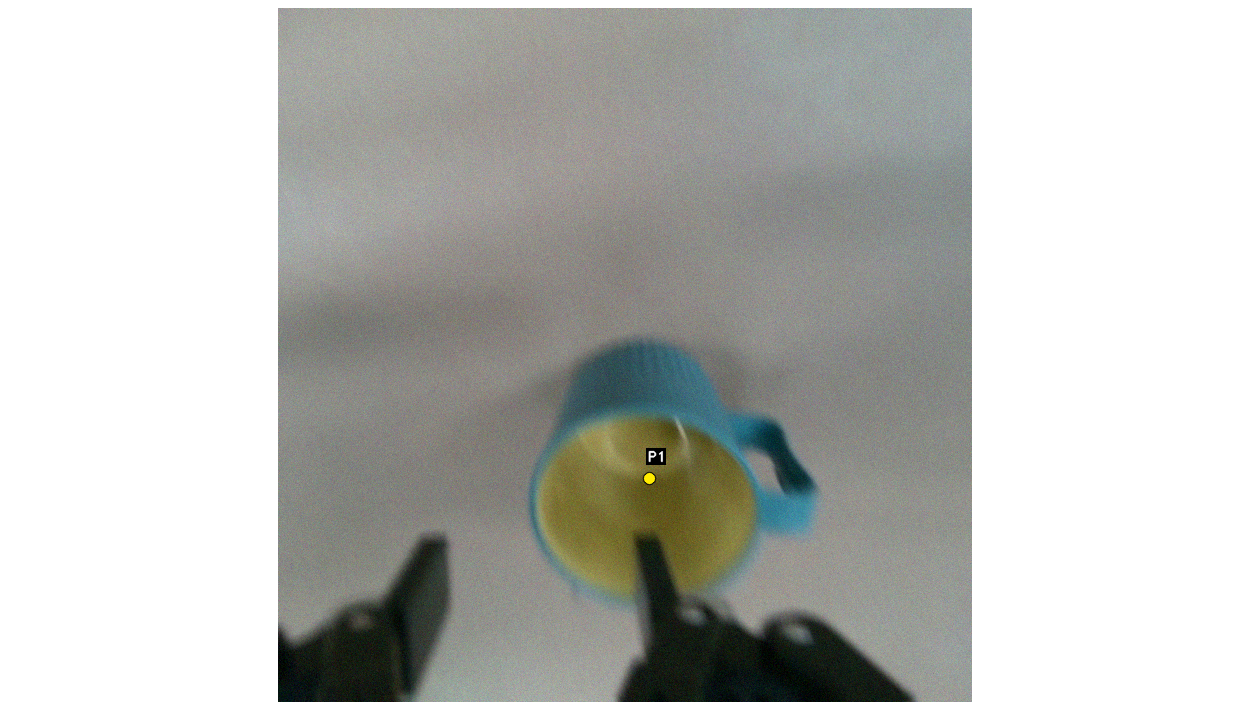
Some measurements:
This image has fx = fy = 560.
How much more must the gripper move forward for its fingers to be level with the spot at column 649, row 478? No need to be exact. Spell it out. Twelve centimetres
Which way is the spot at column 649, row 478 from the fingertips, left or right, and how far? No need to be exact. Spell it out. Right five centimetres
